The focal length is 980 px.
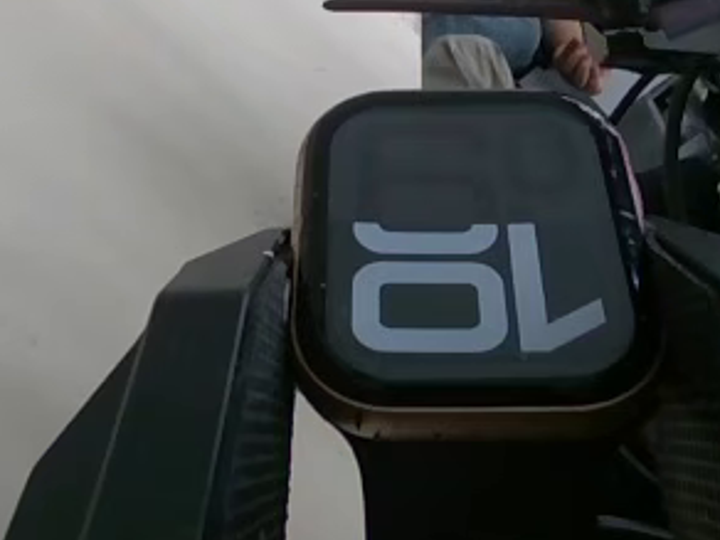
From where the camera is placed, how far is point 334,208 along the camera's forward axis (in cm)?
9.8

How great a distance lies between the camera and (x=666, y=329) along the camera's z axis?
89mm

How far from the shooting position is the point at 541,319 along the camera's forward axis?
0.089 m

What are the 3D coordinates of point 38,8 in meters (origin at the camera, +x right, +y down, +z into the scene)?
(-0.099, -0.080, 0.291)

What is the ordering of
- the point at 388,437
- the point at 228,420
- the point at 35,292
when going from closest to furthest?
1. the point at 228,420
2. the point at 388,437
3. the point at 35,292

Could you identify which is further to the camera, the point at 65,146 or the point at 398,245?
the point at 65,146

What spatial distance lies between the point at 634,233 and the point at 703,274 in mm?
14

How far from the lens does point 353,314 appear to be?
0.294ft

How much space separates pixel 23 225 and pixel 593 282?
17.2cm

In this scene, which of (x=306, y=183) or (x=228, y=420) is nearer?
(x=228, y=420)

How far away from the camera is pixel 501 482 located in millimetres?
95

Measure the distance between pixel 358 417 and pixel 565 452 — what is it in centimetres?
2.1

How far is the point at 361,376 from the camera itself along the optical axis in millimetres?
87

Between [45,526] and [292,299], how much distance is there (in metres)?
0.035

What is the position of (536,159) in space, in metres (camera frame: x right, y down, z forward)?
(0.019, -0.012, 0.101)

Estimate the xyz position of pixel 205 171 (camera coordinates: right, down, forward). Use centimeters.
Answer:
(-5.0, -3.2, 31.3)

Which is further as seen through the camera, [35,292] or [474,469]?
[35,292]

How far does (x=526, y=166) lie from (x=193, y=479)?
52mm

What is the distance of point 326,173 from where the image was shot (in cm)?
10.1

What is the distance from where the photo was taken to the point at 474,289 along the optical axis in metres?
0.090

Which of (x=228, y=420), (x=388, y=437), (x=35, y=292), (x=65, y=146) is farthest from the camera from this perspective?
(x=65, y=146)

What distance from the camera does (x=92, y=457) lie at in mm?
68
